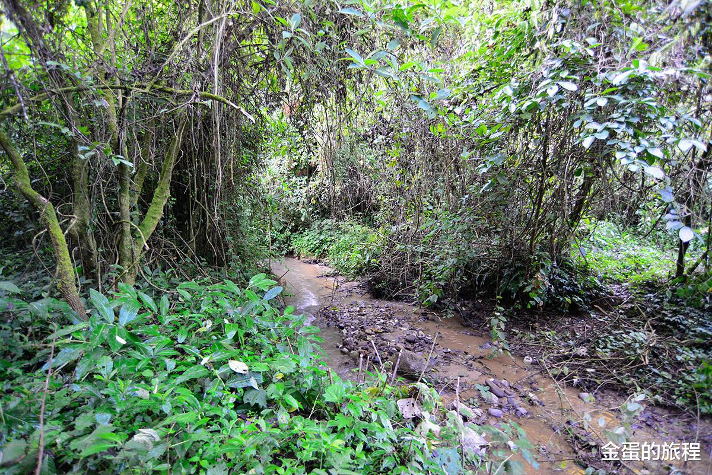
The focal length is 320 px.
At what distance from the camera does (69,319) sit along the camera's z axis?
6.44 ft

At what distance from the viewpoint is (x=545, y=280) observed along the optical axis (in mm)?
3988

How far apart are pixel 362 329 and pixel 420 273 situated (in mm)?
1503

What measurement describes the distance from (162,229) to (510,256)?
164 inches

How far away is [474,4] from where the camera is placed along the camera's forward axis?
4.04m

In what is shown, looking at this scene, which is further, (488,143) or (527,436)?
(488,143)

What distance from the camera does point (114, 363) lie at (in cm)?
158

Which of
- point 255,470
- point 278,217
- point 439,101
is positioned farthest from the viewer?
point 278,217

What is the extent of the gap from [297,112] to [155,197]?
1.85 metres

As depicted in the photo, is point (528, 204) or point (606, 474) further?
point (528, 204)

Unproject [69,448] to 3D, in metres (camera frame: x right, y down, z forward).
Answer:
(-1.05, 0.77, 1.19)

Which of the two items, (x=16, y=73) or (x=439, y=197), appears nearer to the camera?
(x=16, y=73)

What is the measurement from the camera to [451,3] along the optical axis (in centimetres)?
229

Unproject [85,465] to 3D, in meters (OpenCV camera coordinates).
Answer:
(-1.01, 0.85, 1.21)

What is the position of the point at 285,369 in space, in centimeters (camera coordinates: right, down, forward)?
(-39, 73, 180)

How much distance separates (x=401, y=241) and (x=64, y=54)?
4537 mm

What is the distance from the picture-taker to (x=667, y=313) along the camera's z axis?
3127 millimetres

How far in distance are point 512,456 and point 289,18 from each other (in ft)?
12.1

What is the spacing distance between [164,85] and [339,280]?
4.84m

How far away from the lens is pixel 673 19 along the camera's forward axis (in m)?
2.34

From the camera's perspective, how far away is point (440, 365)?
3389 mm

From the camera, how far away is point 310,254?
31.1 feet

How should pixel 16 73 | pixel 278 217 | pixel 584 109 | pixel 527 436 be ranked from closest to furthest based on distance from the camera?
pixel 16 73 → pixel 527 436 → pixel 584 109 → pixel 278 217
